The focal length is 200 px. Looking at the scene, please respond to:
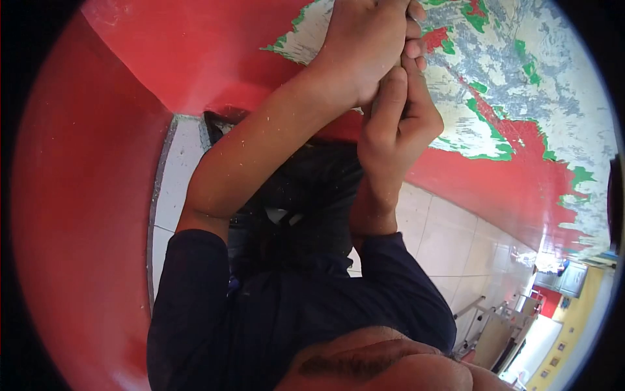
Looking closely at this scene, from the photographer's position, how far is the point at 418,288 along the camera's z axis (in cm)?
23.3

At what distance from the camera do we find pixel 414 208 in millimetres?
954

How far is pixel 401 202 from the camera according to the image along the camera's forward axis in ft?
2.994

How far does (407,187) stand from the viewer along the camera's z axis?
0.924 metres

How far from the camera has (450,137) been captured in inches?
13.67

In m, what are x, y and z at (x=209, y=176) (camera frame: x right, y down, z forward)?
(-0.117, -0.029, 0.193)

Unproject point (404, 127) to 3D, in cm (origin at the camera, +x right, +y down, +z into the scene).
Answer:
(7.0, -6.2, 14.3)

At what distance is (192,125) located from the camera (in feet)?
2.031

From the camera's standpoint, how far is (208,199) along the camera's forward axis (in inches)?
8.07

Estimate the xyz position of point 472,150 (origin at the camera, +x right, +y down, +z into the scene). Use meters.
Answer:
(0.355, -0.123, 0.347)

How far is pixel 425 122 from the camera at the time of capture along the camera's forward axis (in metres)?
0.134

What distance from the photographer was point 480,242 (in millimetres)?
1293
